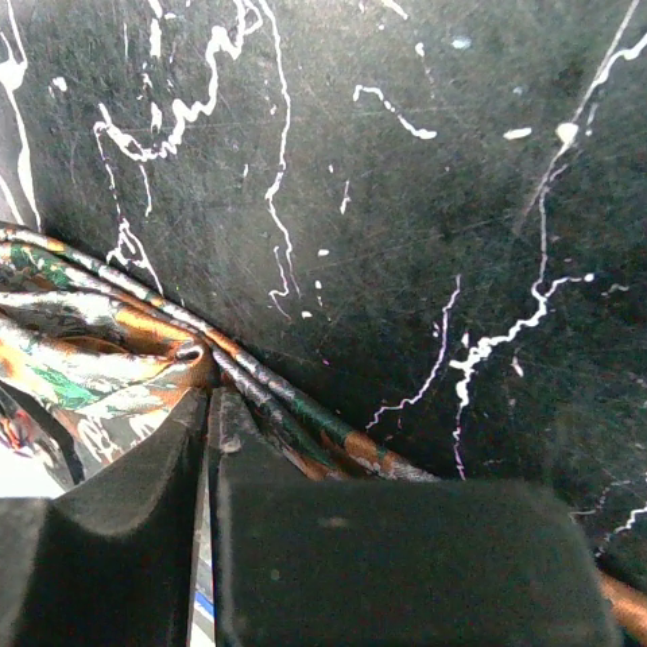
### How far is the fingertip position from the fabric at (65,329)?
Around 4 cm to the fabric at (65,329).

